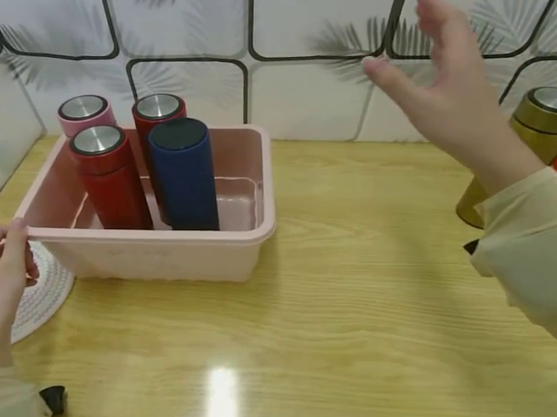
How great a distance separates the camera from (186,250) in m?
0.45

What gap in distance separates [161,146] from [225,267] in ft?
0.57

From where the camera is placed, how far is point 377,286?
56.2 centimetres

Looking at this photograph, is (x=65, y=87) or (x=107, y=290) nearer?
(x=107, y=290)

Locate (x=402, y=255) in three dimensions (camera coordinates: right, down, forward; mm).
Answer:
(163, 69, 596)

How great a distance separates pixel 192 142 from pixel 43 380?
1.111 ft

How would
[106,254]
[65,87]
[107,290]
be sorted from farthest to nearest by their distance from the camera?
[65,87] → [107,290] → [106,254]

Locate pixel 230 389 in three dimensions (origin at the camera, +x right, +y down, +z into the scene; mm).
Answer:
(-53, 211, 450)

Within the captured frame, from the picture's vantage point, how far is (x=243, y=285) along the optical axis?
536 mm

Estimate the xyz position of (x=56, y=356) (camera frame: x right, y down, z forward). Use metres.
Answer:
(-0.257, 0.192, 0.458)

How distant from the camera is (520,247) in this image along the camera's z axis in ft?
1.02

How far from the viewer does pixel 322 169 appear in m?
0.70

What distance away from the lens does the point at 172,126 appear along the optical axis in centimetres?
42.0

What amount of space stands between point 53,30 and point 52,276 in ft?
1.29

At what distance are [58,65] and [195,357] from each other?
523mm

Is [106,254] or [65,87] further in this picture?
[65,87]

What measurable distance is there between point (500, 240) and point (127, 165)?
34.8 cm

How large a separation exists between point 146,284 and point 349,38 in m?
0.47

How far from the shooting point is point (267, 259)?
0.57m

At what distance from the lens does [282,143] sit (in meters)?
0.75

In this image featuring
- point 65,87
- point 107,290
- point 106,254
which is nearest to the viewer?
point 106,254

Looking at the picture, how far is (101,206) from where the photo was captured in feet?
1.49
